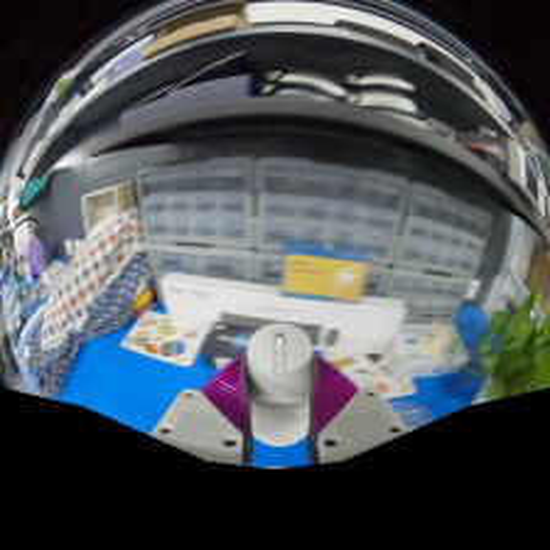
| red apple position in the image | not in view |
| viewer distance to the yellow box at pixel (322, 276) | 37 cm |
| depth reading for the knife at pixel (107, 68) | no knife visible |
